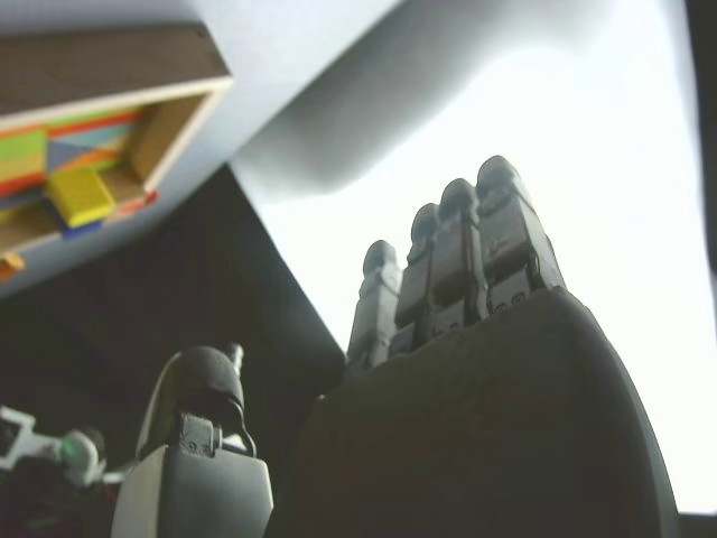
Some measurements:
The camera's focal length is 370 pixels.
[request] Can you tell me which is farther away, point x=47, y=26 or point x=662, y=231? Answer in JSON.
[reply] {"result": "point x=662, y=231"}
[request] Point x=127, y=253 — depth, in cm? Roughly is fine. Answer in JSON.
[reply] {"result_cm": 76}
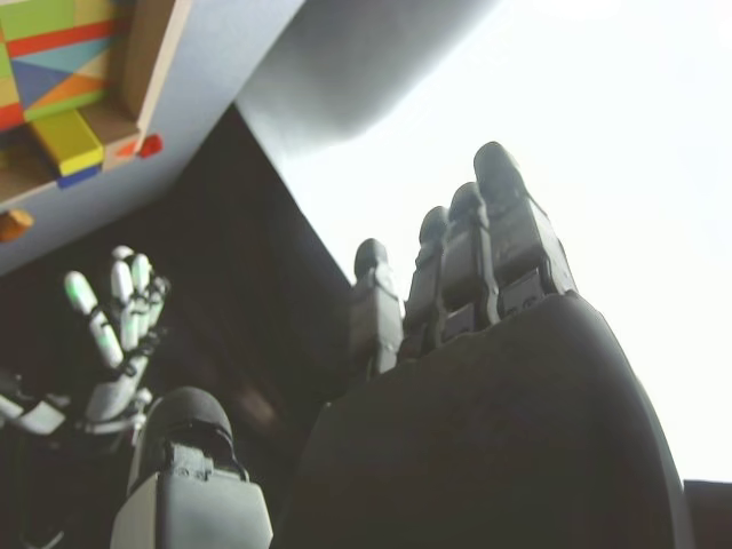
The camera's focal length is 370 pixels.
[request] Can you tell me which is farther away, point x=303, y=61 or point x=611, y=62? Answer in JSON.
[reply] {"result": "point x=303, y=61"}
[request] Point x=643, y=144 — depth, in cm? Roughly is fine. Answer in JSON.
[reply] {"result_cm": 36}
